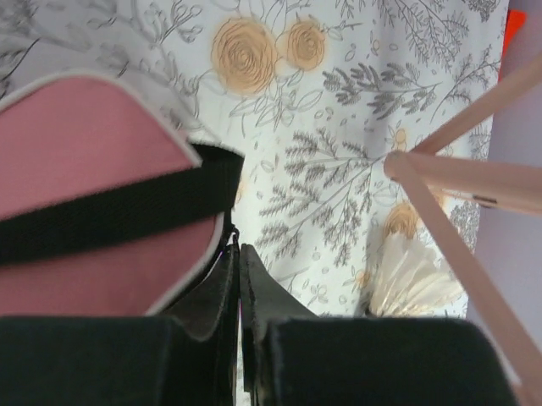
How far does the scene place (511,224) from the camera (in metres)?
0.354

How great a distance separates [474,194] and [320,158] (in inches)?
3.45

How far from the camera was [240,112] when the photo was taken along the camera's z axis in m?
0.200

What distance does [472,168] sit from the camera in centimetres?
20.1

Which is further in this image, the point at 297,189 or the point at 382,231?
the point at 382,231

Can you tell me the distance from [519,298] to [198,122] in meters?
0.351

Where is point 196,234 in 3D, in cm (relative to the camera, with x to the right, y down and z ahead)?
(-3.2, 1.4, 15.5)

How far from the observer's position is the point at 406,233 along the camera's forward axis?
0.302 meters

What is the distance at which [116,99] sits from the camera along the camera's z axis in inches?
6.27

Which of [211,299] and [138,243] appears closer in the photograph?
[211,299]

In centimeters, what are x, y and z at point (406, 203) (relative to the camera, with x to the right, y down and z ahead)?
(10.6, 0.0, 29.6)

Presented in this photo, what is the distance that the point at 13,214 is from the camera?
13.7 cm

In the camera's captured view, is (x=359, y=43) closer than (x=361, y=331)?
No

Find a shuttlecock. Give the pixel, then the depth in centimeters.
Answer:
(409, 283), 31.2 centimeters

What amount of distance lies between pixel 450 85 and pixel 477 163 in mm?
121

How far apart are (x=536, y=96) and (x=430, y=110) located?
0.356 ft

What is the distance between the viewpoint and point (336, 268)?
0.269 m

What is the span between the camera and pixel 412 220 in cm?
30.3
